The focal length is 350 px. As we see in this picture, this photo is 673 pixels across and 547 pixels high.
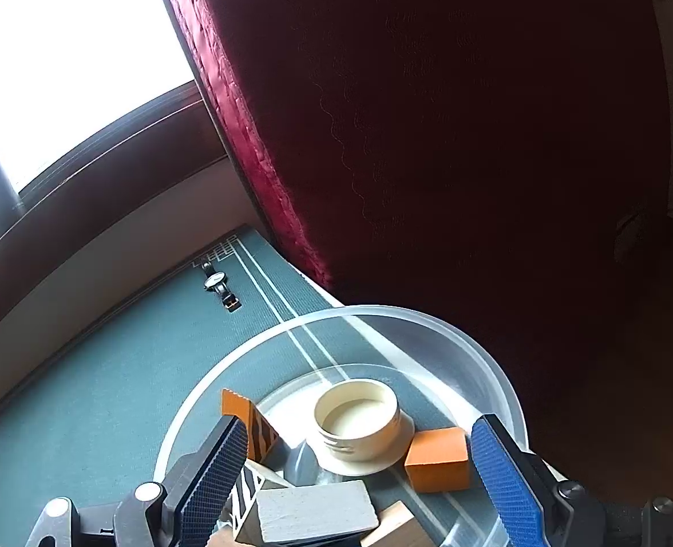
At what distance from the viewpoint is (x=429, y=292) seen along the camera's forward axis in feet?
1.475

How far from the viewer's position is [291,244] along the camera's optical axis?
0.460 metres

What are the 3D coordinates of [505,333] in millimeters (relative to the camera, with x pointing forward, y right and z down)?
(557, 293, 98)

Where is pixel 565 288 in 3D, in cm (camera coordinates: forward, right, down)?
(62.1, 47.1, 1.8)

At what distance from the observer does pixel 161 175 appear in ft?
1.696

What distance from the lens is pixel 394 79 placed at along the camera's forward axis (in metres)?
0.340

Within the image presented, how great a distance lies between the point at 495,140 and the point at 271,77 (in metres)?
0.293

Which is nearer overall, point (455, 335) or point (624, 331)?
point (455, 335)

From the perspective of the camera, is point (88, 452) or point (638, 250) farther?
point (638, 250)

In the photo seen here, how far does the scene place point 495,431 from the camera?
9.1 centimetres

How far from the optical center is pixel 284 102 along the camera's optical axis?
0.319 metres

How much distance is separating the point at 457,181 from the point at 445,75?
0.135 m

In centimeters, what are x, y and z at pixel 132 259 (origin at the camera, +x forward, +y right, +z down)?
(53.2, -34.7, -3.5)

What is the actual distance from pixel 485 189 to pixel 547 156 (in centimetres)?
16.2

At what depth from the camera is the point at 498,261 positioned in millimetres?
491

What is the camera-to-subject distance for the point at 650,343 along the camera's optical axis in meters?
0.741

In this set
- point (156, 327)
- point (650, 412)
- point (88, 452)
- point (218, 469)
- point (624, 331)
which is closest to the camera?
point (218, 469)

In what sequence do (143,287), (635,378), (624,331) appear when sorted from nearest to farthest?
1. (143,287)
2. (635,378)
3. (624,331)

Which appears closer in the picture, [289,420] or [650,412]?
[289,420]

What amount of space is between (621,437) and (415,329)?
2.662 ft

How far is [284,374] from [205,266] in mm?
261

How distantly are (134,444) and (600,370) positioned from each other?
1.046m

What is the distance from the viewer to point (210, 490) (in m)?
0.078
